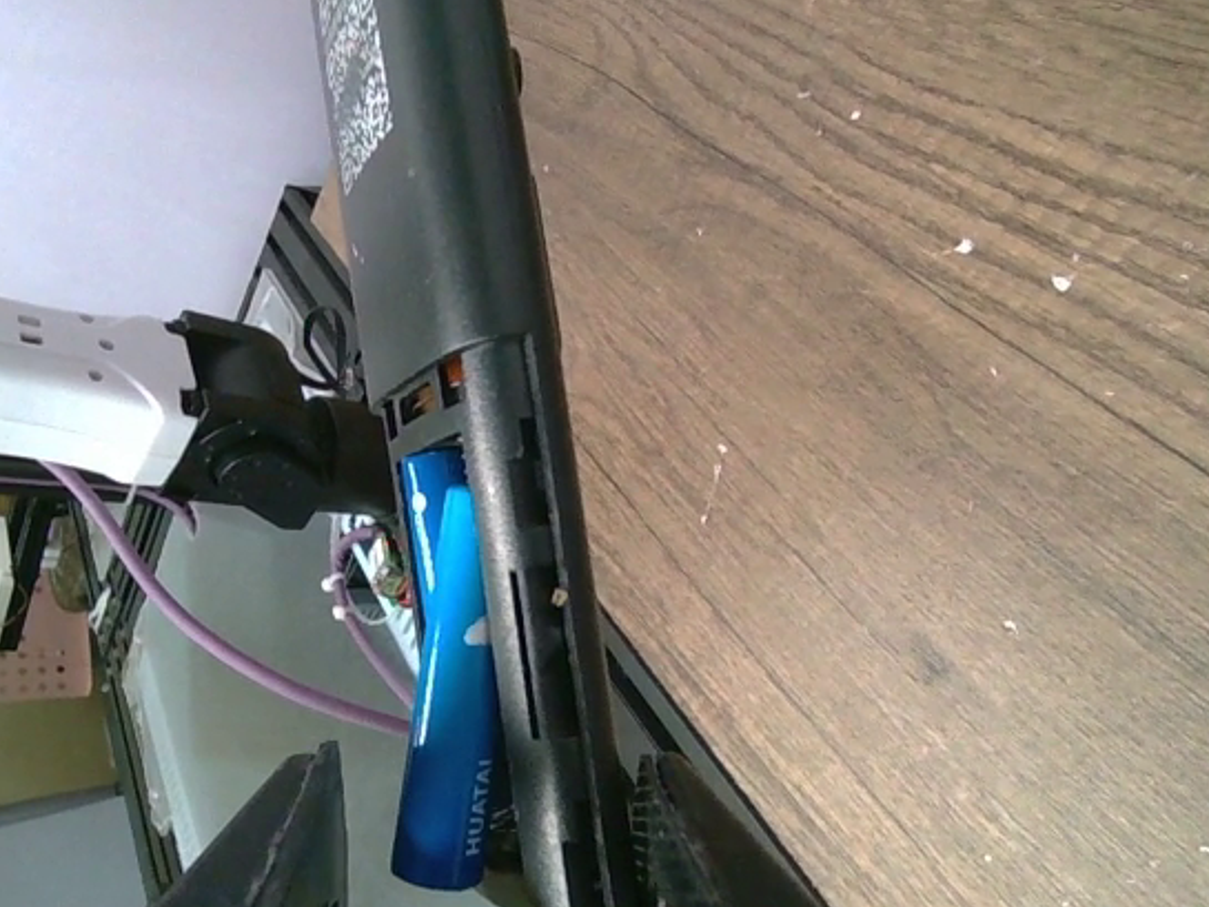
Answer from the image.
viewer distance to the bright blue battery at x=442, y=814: 93 millimetres
